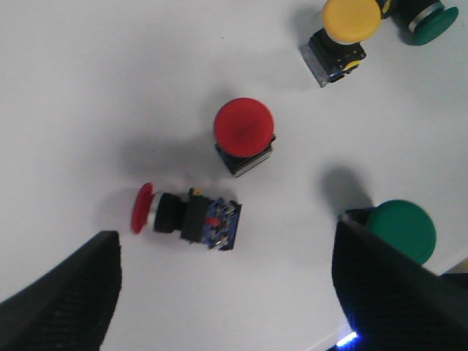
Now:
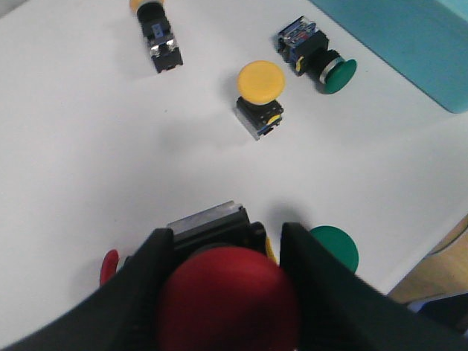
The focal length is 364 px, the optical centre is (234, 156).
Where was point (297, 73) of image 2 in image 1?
[383, 15]
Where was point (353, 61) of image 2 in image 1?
[455, 9]
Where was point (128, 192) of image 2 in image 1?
[169, 124]
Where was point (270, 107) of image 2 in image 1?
[351, 50]
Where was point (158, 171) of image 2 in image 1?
[205, 105]
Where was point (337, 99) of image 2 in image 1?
[423, 53]
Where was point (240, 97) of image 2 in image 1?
[319, 32]
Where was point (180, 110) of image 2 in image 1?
[238, 39]
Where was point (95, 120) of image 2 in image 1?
[141, 35]
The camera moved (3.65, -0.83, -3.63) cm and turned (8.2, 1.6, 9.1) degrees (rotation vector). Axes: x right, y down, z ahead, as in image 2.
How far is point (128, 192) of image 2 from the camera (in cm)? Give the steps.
Same point in image 1: (169, 124)
Lens distortion: small
With the camera's turn undone = (169, 124) rotated by (-8.2, -1.6, -9.1) degrees = (158, 188)
Shift in x = 158 - 128 = 30 px
Pixels from centre = 158 - 234 = -76 px
Depth = (focal length × move right - pixels from centre × move ahead) / shift = (364 × 3.65 - (-76) × (-3.63)) / 30 = (1328.6 - 275.88) / 30 = 1052.72 / 30 = 35.1 cm
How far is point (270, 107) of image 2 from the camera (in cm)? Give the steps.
Same point in image 1: (351, 50)
Lens distortion: small
With the camera's turn undone = (351, 50) rotated by (-8.2, -1.6, -9.1) degrees = (323, 90)
Shift in x = 323 - 270 = 53 px
Pixels from centre = 323 - 234 = 89 px
Depth = (focal length × move right - pixels from centre × move ahead) / shift = (364 × 3.65 - 89 × (-3.63)) / 53 = (1328.6 - (-323.07)) / 53 = 1651.67 / 53 = 31.2 cm
